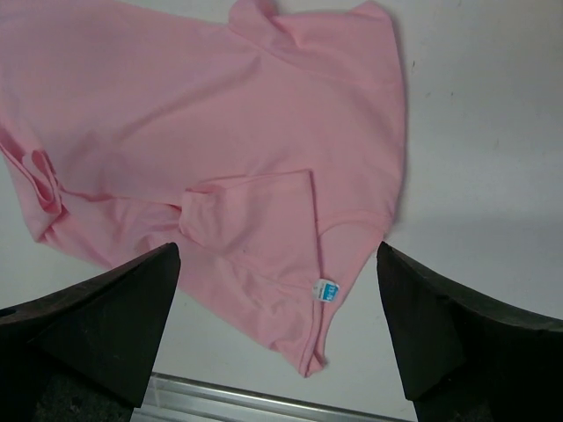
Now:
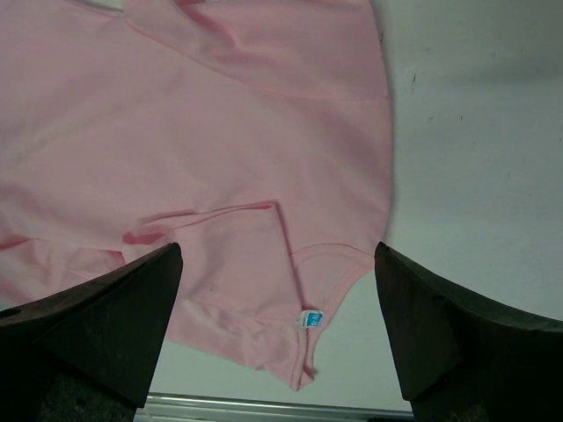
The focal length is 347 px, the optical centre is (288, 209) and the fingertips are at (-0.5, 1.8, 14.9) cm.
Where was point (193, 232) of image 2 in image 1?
[239, 191]
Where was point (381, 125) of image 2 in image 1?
[396, 104]
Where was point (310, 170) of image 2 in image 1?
[340, 143]
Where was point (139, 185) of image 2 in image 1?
[207, 150]
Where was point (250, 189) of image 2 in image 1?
[291, 158]
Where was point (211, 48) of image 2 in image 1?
[280, 42]
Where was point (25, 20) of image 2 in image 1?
[164, 30]
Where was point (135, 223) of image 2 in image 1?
[197, 182]
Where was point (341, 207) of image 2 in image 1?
[363, 175]
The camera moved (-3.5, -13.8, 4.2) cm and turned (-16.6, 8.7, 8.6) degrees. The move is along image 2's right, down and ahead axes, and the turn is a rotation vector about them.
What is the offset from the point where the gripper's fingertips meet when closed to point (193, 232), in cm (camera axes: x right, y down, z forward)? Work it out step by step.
Match in image 1: (239, 191)
Lens distortion: small
Without the rotation = (239, 191) rotated by (16.6, -8.7, -8.6) degrees = (169, 96)
Parallax in y = 96 - 232 = -136 px
Pixels from centre = 96 - 209 = -113 px
Depth = (focal length · move down - pixels from centre · move ahead) / parallax = (347 · (-13.8) - (-113) · 4.2) / (-136) = (-4788.6 - (-474.6)) / (-136) = -4314 / (-136) = 31.7 cm
Right of the camera = (x - centre x) · depth / focal length = (193 - 288) · 31.7 / 347 = -8.7 cm
Down from the camera = (y - centre y) · depth / focal length = (232 - 209) · 31.7 / 347 = 2.1 cm
From the fingertips = (right, down, depth) - fingertips = (-8.7, 2.1, 31.7) - (-0.5, 1.8, 14.9) = (-8.2, 0.3, 16.8) cm
Between the fingers? no
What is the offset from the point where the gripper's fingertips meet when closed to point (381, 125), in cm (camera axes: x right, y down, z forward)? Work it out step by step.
Match in image 1: (396, 104)
Lens distortion: small
Without the rotation = (396, 104) rotated by (16.6, -8.7, -8.6) degrees = (325, -27)
Parallax in y = -27 - 125 = -152 px
Pixels from centre = -27 - 209 = -236 px
Depth = (focal length · move down - pixels from centre · move ahead) / parallax = (347 · (-13.8) - (-236) · 4.2) / (-152) = (-4788.6 - (-991.2)) / (-152) = -3797.4 / (-152) = 25.0 cm
Right of the camera = (x - centre x) · depth / focal length = (381 - 288) · 25.0 / 347 = 6.7 cm
Down from the camera = (y - centre y) · depth / focal length = (125 - 209) · 25.0 / 347 = -6.1 cm
From the fingertips = (right, down, depth) - fingertips = (6.7, -6.1, 25.0) - (-0.5, 1.8, 14.9) = (7.2, -7.9, 10.1) cm
Between the fingers? no
